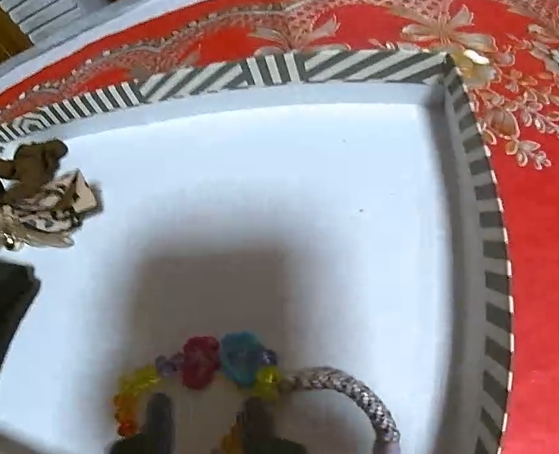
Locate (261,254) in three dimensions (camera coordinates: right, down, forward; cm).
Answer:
(-0.8, 1.2, 18.3)

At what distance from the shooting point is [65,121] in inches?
10.09

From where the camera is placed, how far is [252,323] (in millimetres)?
167

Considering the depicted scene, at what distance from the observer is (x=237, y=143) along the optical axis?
0.223m

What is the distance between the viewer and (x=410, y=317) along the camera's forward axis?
0.507 feet

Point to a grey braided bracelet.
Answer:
(372,400)

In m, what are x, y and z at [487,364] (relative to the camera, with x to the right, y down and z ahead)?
(0.073, 0.042, 0.119)

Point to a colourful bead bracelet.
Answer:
[200,361]

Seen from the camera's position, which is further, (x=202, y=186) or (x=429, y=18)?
(x=429, y=18)

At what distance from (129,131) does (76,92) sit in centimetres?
11.3

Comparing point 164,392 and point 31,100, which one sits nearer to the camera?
point 164,392

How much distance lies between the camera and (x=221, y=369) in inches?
6.24

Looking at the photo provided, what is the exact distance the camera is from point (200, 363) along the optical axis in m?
0.161

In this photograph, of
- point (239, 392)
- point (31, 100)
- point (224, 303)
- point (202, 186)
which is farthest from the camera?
point (31, 100)

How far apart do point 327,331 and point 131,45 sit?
315 millimetres

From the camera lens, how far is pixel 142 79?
0.734ft

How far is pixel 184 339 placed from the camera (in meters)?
0.169

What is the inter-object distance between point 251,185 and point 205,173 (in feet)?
0.095

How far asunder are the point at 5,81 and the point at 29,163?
270 millimetres
